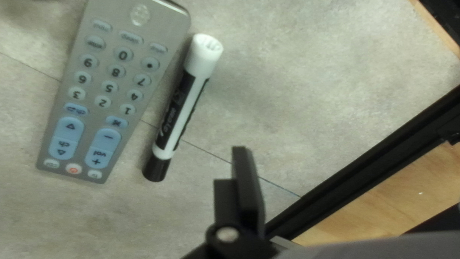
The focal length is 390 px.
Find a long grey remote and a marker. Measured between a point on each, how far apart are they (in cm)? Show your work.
Long grey remote: pixel (133, 25), depth ~ 18.9 cm
Marker: pixel (206, 48), depth ~ 21.6 cm
Gap across the image ~ 3.4 cm
Depth gap = 21.6 - 18.9 = 2.7 cm
Total distance = sqrt(gap across the image**2 + depth gap**2) = sqrt(3.4**2 + 2.7**2) = 4.3 cm
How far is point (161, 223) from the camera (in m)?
0.36
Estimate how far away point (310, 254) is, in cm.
8.0
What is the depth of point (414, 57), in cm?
25.3
